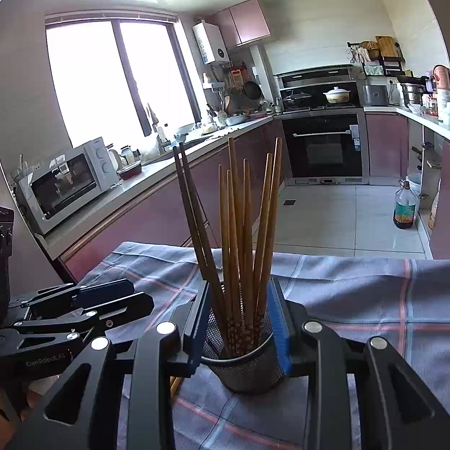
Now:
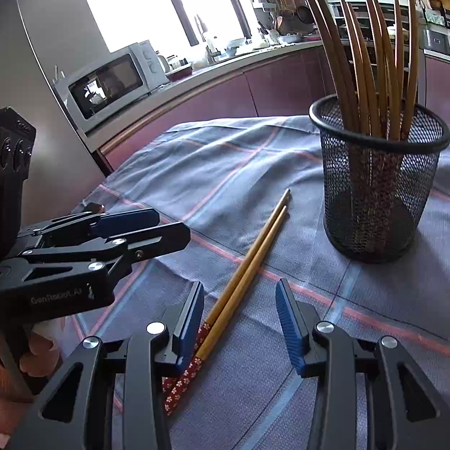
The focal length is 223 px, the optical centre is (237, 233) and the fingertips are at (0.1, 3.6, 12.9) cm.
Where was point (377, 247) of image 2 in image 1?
[245, 389]
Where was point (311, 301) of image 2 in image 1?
[204, 420]
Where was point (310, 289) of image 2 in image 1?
[203, 412]
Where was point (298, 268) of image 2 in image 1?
[197, 398]
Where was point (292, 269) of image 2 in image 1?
[193, 398]
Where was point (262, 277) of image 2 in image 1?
[175, 402]
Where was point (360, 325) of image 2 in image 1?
[235, 436]
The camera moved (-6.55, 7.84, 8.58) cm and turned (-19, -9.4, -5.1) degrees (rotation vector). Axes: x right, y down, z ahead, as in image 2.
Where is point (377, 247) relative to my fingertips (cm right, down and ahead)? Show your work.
Same point in image 1: (245, 389)
Lens distortion: too large to triangulate
Depth ≈ 12.9 cm
Right of the camera ≈ 9.5 cm
Down from the camera ≈ 1.0 cm
From the fingertips = (right, down, depth) - fingertips = (9.5, 1.0, 12.9) - (0.1, 3.6, 12.9) = (9.4, -2.6, 0.0) cm
If I closed now, would that point be between the fingertips? no
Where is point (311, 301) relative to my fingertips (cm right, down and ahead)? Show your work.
Same point in image 1: (204, 420)
Lens distortion: too large to triangulate
Depth ≈ 13.8 cm
Right of the camera ≈ 4.9 cm
Down from the camera ≈ 4.5 cm
From the fingertips = (right, down, depth) - fingertips = (4.9, 4.5, 13.8) - (0.1, 3.6, 12.9) = (4.8, 0.9, 0.9) cm
If I closed now, would that point be between the fingertips? maybe
